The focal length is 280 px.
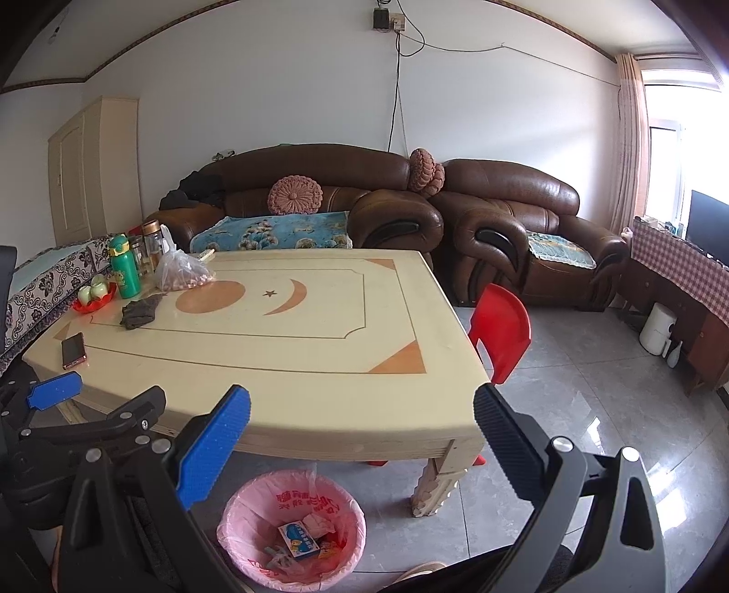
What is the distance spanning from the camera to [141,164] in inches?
75.49

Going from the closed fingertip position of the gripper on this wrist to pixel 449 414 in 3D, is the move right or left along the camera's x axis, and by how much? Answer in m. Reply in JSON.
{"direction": "right", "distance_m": 0.132}

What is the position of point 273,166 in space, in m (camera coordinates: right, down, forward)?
(-0.631, -1.020, 1.771)

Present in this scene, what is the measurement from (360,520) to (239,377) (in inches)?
12.99

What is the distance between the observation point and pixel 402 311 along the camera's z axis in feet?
2.113

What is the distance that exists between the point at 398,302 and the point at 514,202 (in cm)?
176.7

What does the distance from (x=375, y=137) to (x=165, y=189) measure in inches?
80.12

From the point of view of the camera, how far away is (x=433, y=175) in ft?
5.906

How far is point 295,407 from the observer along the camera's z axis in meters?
0.392

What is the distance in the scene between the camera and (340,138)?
191.0 cm

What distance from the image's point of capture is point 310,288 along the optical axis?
0.748m

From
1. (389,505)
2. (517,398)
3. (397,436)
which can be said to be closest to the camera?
(397,436)

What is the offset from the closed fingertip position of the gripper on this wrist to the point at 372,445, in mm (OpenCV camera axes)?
(16, 165, 248)

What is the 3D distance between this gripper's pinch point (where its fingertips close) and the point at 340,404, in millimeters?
296

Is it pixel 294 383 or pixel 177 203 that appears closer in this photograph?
pixel 294 383

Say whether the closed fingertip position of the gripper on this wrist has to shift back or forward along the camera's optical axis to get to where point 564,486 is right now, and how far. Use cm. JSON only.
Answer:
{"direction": "back", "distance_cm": 7.5}

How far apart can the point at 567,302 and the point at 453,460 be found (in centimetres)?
169.0

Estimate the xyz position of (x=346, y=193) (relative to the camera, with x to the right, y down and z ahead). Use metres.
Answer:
(-0.100, -0.789, 1.811)

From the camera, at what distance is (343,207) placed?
5.853ft

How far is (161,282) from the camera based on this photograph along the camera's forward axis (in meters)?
0.714

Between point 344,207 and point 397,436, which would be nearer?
point 397,436

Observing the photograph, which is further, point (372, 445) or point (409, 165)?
point (409, 165)

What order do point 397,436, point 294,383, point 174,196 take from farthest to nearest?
1. point 174,196
2. point 294,383
3. point 397,436

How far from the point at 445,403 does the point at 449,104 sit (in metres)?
2.288

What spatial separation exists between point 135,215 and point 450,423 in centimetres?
322.6

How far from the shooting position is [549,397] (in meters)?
0.952

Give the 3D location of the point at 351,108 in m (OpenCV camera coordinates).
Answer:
(-0.078, -1.558, 1.790)
